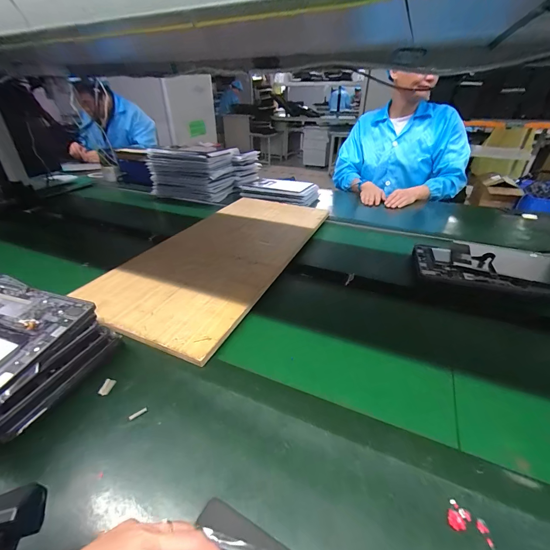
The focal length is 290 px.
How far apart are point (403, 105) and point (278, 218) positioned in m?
0.77

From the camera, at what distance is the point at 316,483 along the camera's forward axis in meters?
0.31

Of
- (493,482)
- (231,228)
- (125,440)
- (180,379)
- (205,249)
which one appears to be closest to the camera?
(493,482)

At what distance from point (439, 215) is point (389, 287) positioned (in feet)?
2.60

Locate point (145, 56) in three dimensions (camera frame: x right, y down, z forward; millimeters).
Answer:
(-370, -624, 814)

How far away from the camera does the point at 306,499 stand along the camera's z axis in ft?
0.97

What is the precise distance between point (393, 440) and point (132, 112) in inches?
80.56

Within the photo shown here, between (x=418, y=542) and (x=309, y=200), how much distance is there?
0.96 metres

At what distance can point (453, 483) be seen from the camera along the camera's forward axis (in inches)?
12.09

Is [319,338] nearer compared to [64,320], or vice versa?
[64,320]

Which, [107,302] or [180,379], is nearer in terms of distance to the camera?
[180,379]

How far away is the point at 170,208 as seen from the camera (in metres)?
1.10

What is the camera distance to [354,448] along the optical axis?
336 mm

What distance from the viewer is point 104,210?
3.692 ft

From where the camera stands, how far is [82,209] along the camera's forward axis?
3.654 ft

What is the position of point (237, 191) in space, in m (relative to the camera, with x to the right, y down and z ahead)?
(-0.158, -0.348, 1.194)

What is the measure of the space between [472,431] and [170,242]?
2.358 feet

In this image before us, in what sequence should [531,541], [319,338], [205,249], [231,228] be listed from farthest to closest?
[231,228] > [205,249] > [319,338] > [531,541]

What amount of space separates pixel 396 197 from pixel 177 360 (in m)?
0.97

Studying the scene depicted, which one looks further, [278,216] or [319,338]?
[278,216]

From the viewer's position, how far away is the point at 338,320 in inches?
22.85

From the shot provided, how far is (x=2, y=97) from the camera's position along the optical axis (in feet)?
3.72

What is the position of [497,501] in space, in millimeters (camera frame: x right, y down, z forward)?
(230, 234, 294)
